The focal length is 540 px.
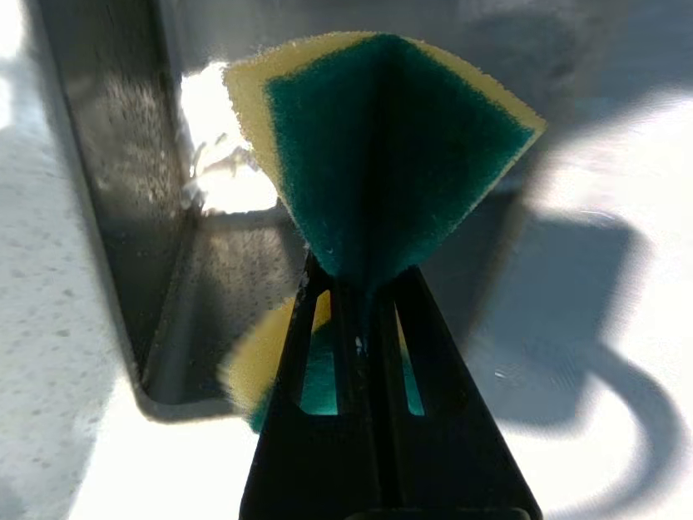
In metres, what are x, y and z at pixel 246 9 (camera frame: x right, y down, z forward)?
(-0.075, -0.187, 0.401)

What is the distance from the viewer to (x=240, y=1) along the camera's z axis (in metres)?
0.40

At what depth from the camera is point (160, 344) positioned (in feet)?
0.93

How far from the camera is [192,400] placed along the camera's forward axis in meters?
0.26

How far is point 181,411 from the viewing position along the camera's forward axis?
257 millimetres

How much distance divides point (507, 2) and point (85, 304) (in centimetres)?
37.2

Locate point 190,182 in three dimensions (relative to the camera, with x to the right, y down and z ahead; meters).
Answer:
(-0.122, -0.060, 0.414)

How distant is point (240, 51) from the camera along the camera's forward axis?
0.40 m

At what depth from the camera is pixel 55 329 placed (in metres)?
0.23

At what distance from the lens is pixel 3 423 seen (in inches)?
9.55

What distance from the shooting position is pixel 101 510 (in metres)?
0.27
